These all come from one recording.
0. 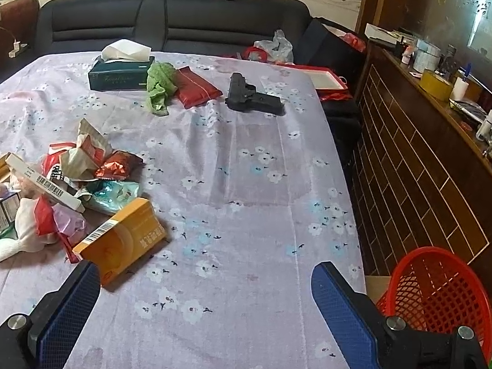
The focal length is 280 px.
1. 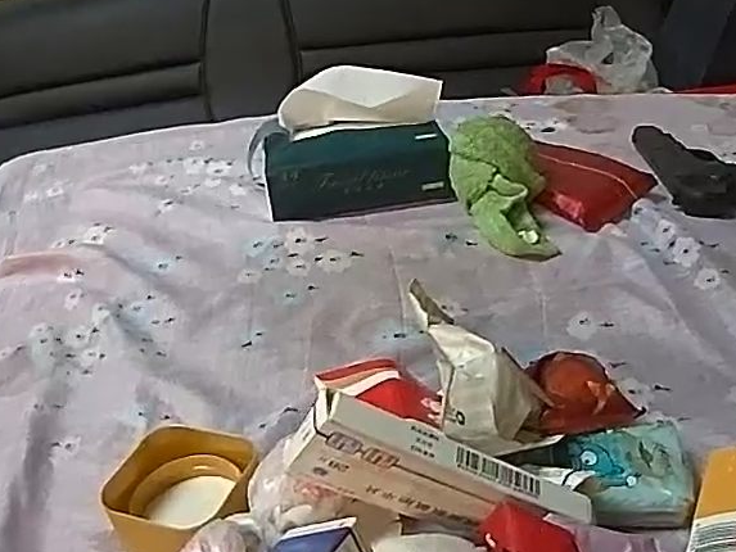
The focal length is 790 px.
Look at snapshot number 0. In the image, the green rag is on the left.
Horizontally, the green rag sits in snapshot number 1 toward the right.
